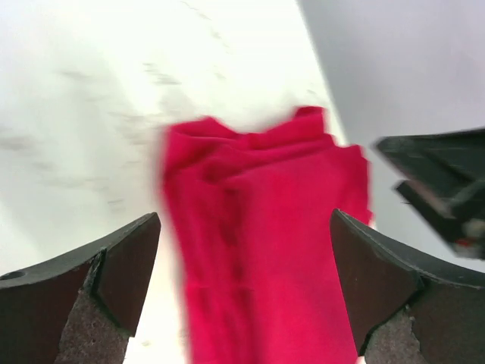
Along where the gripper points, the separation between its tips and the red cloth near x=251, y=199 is 0.05 m.
